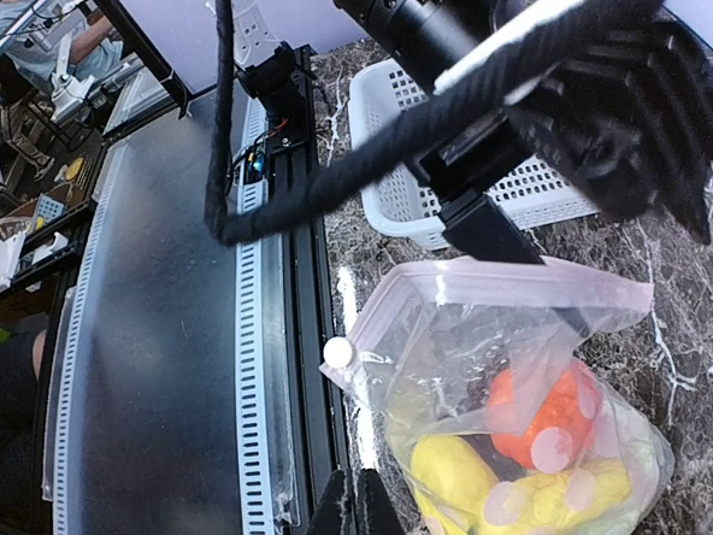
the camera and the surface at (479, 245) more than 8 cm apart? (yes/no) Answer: Yes.
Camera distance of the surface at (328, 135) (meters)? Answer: 0.596 m.
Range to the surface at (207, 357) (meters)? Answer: 0.478 m.
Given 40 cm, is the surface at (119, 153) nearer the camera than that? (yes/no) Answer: No.
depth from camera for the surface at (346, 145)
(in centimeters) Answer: 57.4 cm.
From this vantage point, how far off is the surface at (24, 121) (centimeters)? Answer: 291.1 cm.
